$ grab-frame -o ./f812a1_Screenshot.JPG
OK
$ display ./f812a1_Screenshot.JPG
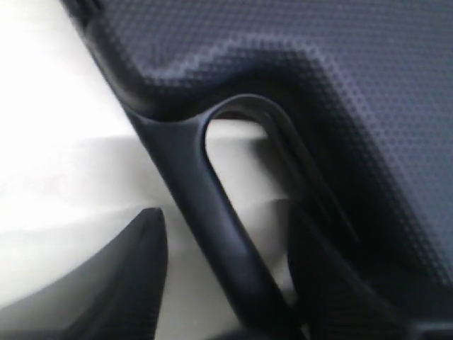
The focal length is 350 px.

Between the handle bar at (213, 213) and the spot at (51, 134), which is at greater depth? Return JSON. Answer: {"value": "spot at (51, 134)"}
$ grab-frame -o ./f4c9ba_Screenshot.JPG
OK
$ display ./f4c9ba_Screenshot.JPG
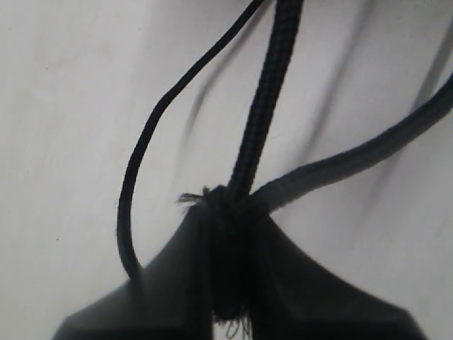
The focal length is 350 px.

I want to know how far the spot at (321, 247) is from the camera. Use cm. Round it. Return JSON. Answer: {"value_cm": 25}
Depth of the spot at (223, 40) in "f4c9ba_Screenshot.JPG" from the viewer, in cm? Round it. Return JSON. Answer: {"value_cm": 26}
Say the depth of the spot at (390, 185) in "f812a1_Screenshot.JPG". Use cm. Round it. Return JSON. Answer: {"value_cm": 8}
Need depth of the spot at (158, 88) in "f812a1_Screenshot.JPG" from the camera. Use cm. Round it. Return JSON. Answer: {"value_cm": 8}
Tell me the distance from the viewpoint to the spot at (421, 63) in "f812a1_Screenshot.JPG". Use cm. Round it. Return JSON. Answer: {"value_cm": 9}
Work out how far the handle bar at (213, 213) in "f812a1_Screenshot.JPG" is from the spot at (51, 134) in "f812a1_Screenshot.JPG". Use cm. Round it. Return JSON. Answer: {"value_cm": 7}
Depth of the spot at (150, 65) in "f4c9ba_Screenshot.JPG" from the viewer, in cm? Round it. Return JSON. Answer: {"value_cm": 28}
